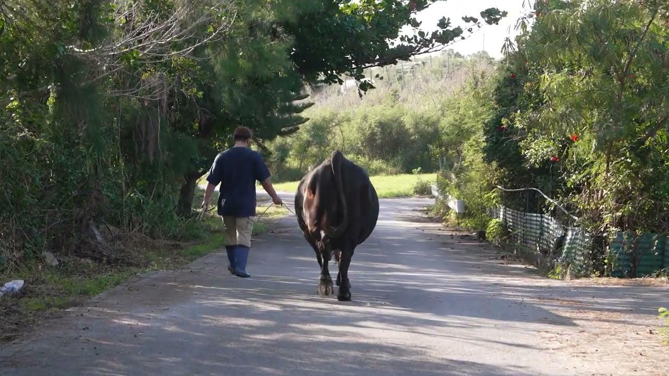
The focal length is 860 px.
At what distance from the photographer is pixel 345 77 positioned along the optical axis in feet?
86.7

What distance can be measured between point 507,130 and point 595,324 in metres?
11.1

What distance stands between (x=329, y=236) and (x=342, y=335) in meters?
2.56

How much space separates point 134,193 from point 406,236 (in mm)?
8612

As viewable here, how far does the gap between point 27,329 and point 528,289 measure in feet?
22.5

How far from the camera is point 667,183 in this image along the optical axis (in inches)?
524

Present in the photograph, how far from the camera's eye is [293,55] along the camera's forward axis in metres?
21.0

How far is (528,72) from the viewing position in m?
18.6

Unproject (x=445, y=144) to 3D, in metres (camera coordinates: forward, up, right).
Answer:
(34.22, 1.73, 4.39)

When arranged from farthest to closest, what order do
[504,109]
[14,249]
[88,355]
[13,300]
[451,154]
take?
[451,154], [504,109], [14,249], [13,300], [88,355]

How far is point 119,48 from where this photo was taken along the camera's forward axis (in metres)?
10.7

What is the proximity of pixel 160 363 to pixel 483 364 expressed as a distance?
8.46ft

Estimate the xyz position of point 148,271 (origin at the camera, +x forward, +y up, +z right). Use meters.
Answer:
(12.73, -1.23, -2.73)

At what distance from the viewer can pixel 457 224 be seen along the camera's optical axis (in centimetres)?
2681

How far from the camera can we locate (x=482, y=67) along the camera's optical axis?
4553 cm

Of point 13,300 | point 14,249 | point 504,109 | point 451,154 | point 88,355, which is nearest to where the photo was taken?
point 88,355

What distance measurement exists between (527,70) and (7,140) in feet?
38.2

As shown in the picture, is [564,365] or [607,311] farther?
[607,311]

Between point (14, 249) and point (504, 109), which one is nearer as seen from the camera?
point (14, 249)

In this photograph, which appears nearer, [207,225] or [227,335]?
[227,335]

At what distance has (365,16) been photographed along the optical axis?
22031 mm

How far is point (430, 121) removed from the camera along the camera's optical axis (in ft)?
215

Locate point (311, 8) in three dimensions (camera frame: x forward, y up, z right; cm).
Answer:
(1831, 380, -49)
